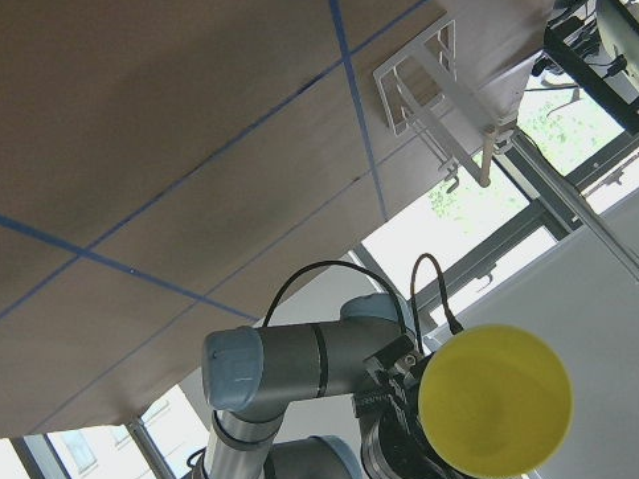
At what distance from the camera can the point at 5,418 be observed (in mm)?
1034

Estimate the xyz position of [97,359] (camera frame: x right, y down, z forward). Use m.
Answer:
(-0.375, 0.203, 1.065)

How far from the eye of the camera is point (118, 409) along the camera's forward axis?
138.5 cm

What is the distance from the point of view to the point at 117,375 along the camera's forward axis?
1.198 m

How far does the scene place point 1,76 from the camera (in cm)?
47.3

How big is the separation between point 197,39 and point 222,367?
1.018 ft

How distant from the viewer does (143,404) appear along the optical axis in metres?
1.488

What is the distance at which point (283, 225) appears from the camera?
1095mm

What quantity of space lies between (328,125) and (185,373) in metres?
0.863

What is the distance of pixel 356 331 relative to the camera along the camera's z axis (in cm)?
68.8

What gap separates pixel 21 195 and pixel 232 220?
376mm

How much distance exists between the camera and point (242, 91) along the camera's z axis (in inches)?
26.83

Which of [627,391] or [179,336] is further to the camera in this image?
[627,391]

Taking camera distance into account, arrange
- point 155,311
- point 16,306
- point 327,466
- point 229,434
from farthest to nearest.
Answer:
point 155,311, point 327,466, point 16,306, point 229,434

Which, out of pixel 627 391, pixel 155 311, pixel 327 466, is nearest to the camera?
pixel 327 466

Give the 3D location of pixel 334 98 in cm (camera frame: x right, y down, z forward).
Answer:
(2.0, -18.9, 82.2)

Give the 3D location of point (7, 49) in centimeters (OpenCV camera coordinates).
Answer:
(-22.6, -13.8, 45.6)

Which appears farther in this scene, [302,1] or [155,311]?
[155,311]

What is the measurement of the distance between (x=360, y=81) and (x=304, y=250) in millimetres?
529

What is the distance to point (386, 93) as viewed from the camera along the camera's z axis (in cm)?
90.8

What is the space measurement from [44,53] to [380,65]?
0.464 meters

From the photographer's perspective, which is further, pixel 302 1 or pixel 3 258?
pixel 3 258

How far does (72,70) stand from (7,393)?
63.2cm
